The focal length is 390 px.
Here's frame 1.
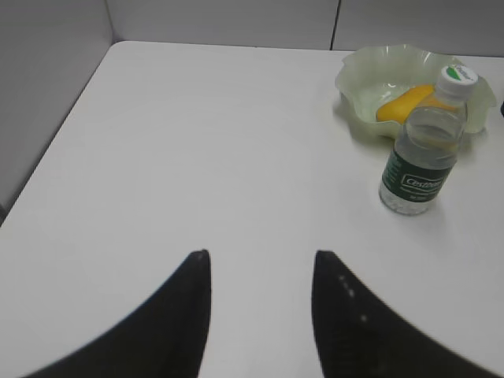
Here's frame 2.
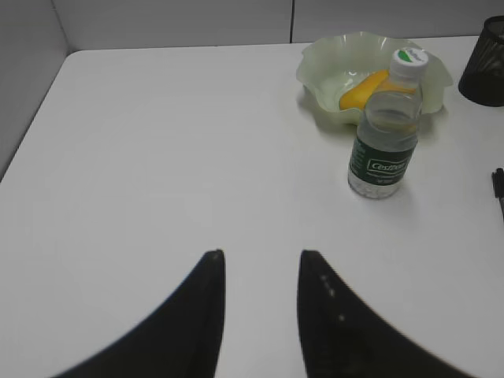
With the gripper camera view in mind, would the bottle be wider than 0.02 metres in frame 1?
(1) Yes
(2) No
1
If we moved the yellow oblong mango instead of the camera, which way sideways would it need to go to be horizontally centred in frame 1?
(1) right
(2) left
2
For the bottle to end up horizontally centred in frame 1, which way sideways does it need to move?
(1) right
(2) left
2
